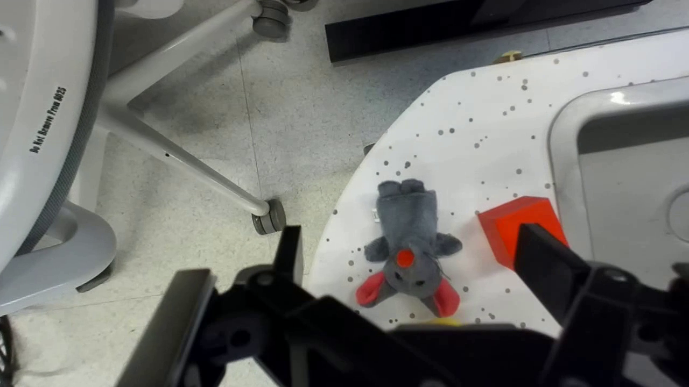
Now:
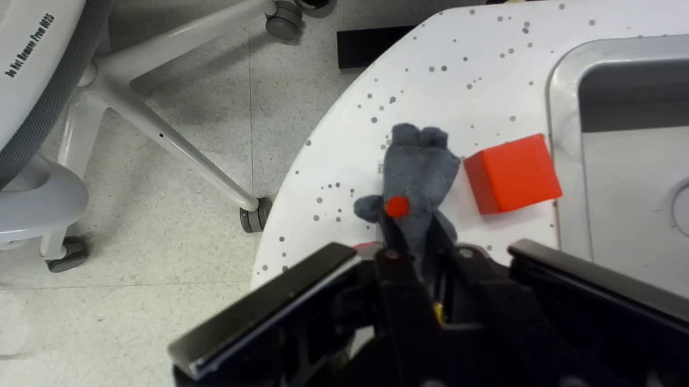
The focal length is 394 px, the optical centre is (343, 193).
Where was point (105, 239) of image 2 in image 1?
[125, 255]
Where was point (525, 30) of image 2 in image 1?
[524, 87]
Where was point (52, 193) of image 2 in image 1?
[84, 242]
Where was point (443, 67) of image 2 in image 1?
[451, 130]
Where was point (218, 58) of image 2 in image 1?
[209, 63]
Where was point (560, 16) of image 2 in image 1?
[555, 71]
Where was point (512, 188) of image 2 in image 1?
hidden
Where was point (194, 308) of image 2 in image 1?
hidden
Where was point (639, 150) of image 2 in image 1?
[634, 165]
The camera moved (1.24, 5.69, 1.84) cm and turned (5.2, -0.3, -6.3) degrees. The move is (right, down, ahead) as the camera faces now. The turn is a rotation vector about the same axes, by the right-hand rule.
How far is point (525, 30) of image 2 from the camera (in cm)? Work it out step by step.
Same point in image 1: (524, 87)
Lens distortion: small
With the camera's turn undone = (524, 87) rotated by (-5.2, 0.3, 6.3) degrees = (532, 144)
Parallax in y = 144 - 30 = 114 px
Pixels from centre = 144 - 193 = -49 px
Depth = (focal length * move down - pixels from centre * move ahead) / parallax = (394 * 5.69 - (-49) * 1.84) / 114 = (2241.86 - (-90.16)) / 114 = 2332.02 / 114 = 20.5 cm
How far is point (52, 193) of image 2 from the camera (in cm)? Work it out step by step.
Same point in image 1: (84, 242)
Lens distortion: small
With the camera's turn undone = (84, 242) rotated by (-5.2, 0.3, 6.3) degrees = (78, 249)
Parallax in y = 249 - 193 = 56 px
Pixels from centre = 249 - 193 = 56 px
Depth = (focal length * move down - pixels from centre * move ahead) / parallax = (394 * 5.69 - 56 * 1.84) / 56 = (2241.86 - 103.04) / 56 = 2138.82 / 56 = 38.2 cm
